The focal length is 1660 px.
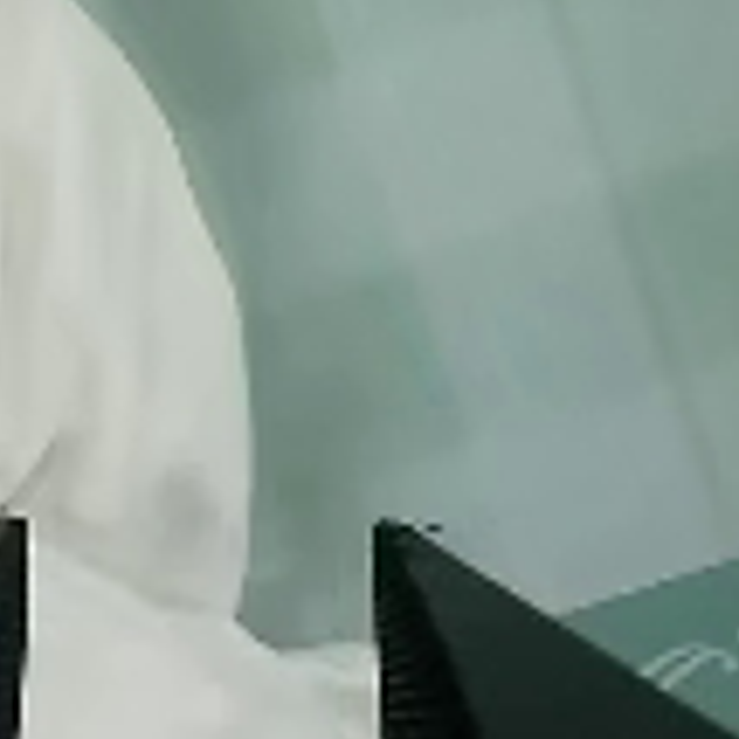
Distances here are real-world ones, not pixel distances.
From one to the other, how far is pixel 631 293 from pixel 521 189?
29 mm

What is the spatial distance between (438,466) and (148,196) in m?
0.077

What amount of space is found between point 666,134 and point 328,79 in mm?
64

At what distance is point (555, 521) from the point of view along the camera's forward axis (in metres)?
0.329

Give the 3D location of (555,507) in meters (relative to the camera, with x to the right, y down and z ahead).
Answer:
(0.036, 0.027, 0.328)

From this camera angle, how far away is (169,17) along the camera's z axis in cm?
30.7

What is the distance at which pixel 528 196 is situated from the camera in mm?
316

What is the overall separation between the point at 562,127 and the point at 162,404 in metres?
0.093

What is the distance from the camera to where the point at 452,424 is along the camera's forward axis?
12.76 inches

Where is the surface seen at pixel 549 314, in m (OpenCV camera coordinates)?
(0.034, -0.011, 0.320)

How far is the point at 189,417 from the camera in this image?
32.2 cm

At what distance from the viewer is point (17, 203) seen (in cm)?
30.5

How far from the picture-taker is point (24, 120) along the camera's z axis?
303 millimetres

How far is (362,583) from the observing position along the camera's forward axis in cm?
33.0

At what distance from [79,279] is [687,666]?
0.142 meters

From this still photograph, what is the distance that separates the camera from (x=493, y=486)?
1.072 ft

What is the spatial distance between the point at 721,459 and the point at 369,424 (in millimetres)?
68

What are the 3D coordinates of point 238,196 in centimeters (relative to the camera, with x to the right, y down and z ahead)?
(-2.5, -3.3, 31.3)
